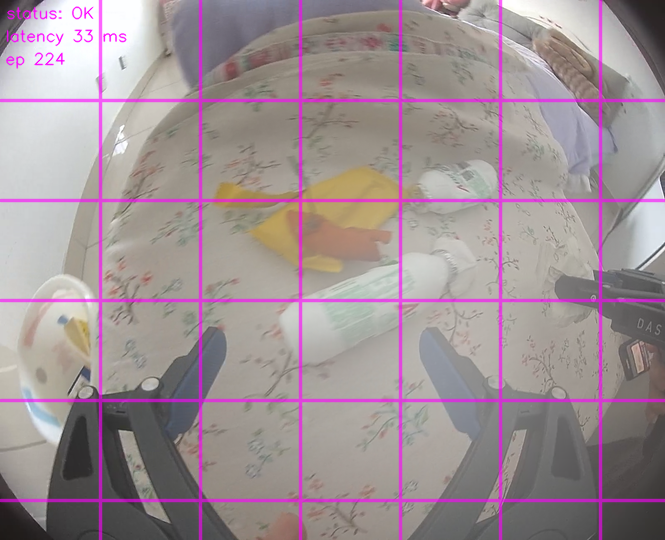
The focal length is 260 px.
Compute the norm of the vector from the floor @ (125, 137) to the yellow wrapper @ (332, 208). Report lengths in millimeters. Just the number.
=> 1222
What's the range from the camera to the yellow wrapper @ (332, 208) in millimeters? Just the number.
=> 186
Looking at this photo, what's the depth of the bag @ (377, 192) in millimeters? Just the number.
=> 204
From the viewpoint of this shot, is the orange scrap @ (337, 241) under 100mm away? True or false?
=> false
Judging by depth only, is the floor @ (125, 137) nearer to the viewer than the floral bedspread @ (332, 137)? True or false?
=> false
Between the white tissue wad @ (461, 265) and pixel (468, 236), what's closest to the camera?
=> white tissue wad @ (461, 265)
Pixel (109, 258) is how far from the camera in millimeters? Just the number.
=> 170
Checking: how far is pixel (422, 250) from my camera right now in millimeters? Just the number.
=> 193
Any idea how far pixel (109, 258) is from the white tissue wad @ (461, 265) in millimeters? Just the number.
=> 291
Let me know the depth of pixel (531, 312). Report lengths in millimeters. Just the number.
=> 171
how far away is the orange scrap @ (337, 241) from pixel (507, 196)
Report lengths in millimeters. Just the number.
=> 233
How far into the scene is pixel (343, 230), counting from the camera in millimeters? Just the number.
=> 163
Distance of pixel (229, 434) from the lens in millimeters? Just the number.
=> 124
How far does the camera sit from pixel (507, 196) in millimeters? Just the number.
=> 238
